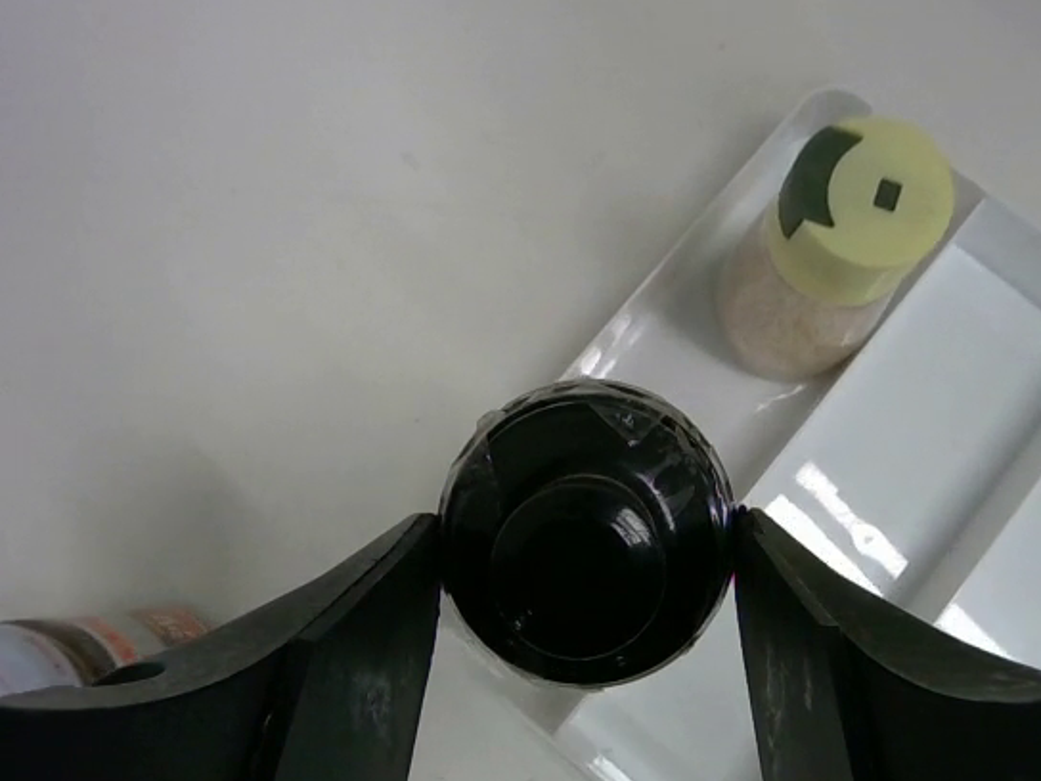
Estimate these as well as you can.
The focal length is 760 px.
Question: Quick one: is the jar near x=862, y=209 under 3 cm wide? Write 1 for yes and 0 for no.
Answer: 0

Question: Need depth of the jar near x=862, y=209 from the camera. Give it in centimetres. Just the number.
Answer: 21.3

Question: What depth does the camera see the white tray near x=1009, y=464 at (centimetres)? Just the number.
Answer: 31.0

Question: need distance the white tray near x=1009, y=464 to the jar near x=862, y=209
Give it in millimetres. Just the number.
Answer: 155

